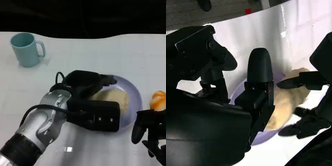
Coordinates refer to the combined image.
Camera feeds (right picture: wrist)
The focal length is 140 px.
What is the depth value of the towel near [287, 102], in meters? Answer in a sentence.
The estimated depth of the towel near [287, 102] from the camera is 0.246m.
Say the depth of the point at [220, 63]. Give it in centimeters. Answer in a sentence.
The distance between the lens and the point at [220, 63] is 11.7cm.
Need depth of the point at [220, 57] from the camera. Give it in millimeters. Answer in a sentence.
The depth of the point at [220, 57] is 113mm.
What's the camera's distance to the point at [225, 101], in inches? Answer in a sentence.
The distance from the camera to the point at [225, 101] is 5.7in.
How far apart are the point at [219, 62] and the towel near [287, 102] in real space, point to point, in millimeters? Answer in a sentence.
The point at [219, 62] and the towel near [287, 102] sit about 170mm from each other.
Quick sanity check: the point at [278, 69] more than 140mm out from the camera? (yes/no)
Yes.
